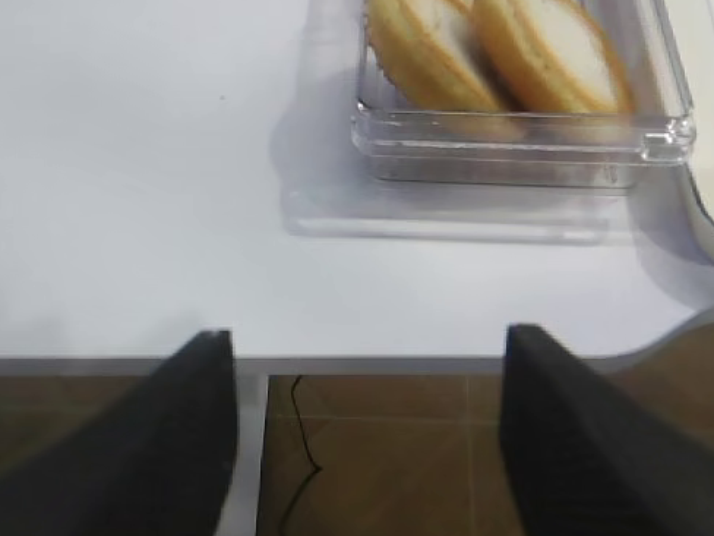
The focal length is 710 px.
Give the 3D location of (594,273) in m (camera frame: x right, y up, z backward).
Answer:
(0.100, -0.002, -0.300)

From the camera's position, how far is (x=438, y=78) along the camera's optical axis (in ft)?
0.918

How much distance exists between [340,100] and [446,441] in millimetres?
838

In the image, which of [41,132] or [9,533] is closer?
[9,533]

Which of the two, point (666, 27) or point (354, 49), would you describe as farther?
point (354, 49)

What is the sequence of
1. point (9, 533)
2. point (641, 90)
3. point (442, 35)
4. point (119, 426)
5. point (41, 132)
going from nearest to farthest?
1. point (9, 533)
2. point (119, 426)
3. point (442, 35)
4. point (641, 90)
5. point (41, 132)

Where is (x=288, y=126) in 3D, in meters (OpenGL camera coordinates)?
(-0.034, 0.070, -0.351)

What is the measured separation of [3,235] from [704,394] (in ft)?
3.458

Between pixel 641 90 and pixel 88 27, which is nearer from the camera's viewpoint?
pixel 641 90

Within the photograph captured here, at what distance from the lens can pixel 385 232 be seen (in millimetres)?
316

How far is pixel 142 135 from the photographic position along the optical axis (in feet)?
1.161

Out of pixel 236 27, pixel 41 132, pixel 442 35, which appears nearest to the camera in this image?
pixel 442 35

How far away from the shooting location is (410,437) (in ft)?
3.648

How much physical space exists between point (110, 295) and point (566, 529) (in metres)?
0.253

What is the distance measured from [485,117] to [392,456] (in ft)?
2.913

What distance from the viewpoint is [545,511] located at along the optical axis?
3.97 inches

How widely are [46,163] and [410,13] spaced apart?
0.190 meters

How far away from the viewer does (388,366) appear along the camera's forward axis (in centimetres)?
28.9

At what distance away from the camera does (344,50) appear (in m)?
0.378

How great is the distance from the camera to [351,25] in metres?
0.388

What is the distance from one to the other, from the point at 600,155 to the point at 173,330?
187 millimetres

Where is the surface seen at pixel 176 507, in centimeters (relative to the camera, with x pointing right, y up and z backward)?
(-2.2, -3.0, -9.1)

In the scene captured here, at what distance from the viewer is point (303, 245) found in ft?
1.034
